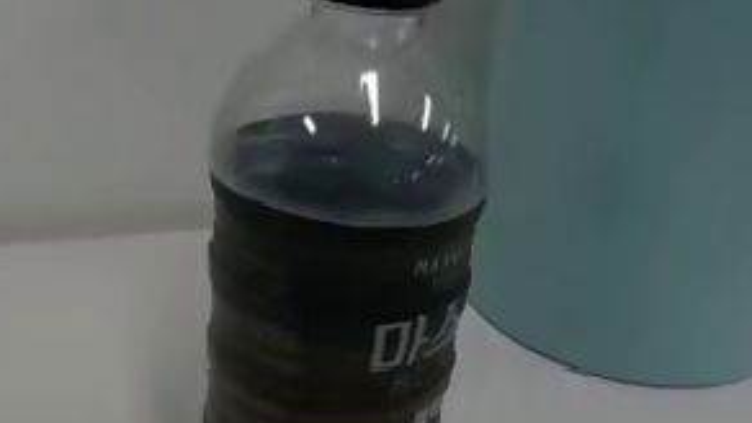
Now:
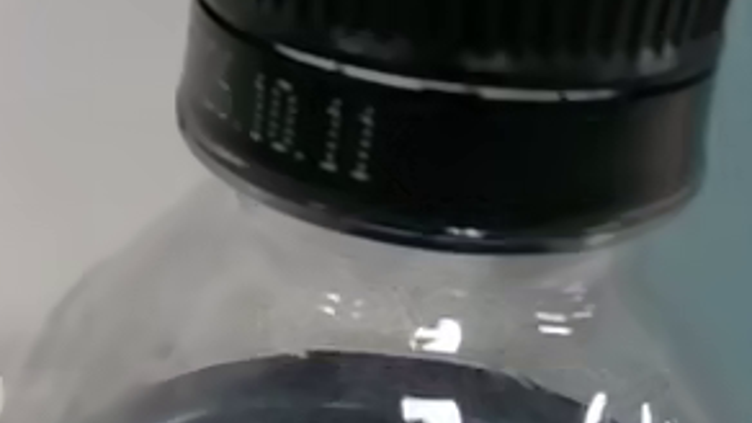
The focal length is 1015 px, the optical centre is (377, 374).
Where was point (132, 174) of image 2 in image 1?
[164, 102]
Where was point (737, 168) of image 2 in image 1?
[524, 75]
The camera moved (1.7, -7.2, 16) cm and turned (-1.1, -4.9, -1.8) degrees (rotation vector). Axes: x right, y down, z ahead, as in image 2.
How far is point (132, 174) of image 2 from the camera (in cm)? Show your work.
Match in image 1: (164, 102)
Lens distortion: small
With the camera's turn undone = (164, 102) rotated by (1.1, 4.9, 1.8) degrees = (261, 80)
Shift in x = 261 - 132 = 129 px
Pixels from centre = 261 - 377 = -116 px
Depth = (focal length × move right - pixels from centre × move ahead) / shift = (1015 × 1.7 - (-116) × 16) / 129 = (1725.5 - (-1856)) / 129 = 3581.5 / 129 = 27.8 cm
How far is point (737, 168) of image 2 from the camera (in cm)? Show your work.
Match in image 1: (524, 75)
Lens distortion: small
With the camera's turn undone = (524, 75) rotated by (1.1, 4.9, 1.8) degrees = (625, 55)
Shift in y = 55 - 168 = -113 px
Pixels from centre = 55 - 374 = -319 px
Depth = (focal length × move down - pixels from centre × move ahead) / shift = (1015 × (-7.2) - (-319) × 16) / (-113) = (-7308 - (-5104)) / (-113) = -2204 / (-113) = 19.5 cm
